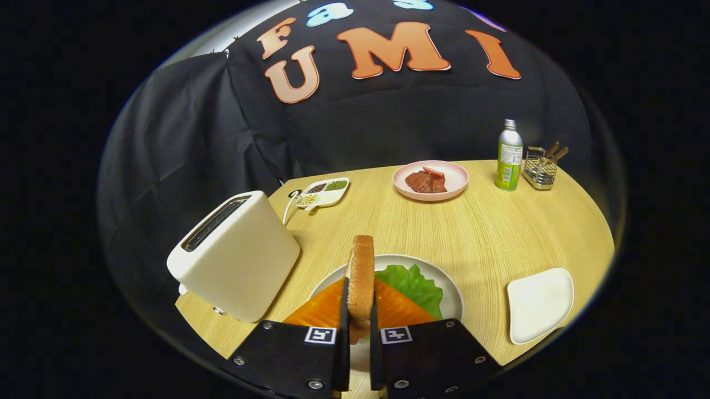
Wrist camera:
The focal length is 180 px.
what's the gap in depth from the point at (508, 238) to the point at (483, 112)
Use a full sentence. The camera's distance to the point at (483, 112) is greater than its distance to the point at (508, 238) by 8.7 inches.
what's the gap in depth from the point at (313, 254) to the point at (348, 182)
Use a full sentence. The camera's distance to the point at (348, 182) is greater than its distance to the point at (313, 254) by 9.6 inches.
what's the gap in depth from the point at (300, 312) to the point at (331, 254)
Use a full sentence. The camera's distance to the point at (331, 254) is greater than its distance to the point at (300, 312) by 9.6 inches.
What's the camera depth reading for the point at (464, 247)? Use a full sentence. Looking through the camera, the point at (464, 247) is about 10.4 inches away.
